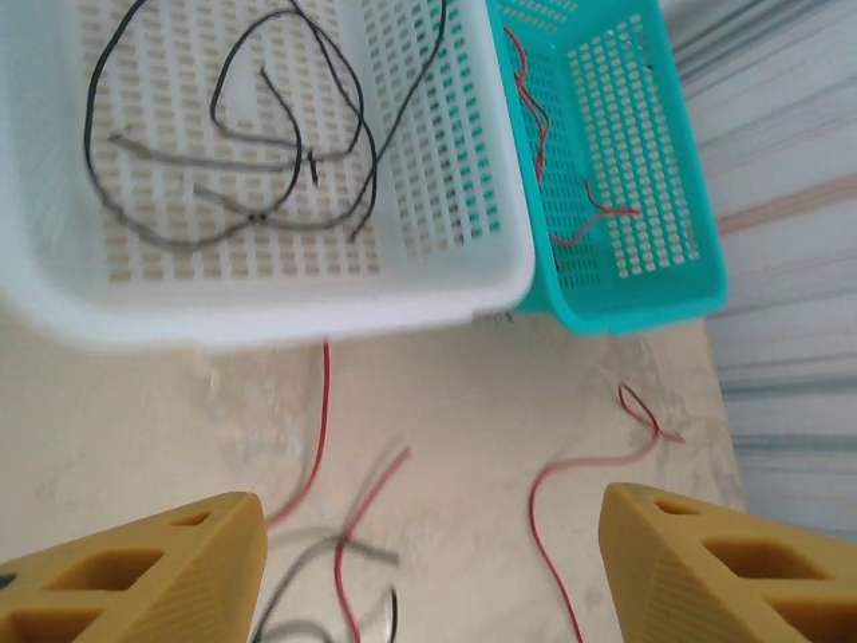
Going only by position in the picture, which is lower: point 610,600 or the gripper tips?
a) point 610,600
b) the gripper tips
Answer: a) point 610,600
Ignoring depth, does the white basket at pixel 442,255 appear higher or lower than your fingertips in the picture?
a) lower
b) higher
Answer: b) higher
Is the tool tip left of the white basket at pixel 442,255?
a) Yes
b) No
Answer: a) Yes
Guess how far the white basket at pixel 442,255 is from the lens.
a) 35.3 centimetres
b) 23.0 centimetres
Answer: a) 35.3 centimetres
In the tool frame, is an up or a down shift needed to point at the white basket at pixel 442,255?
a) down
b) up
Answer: a) down
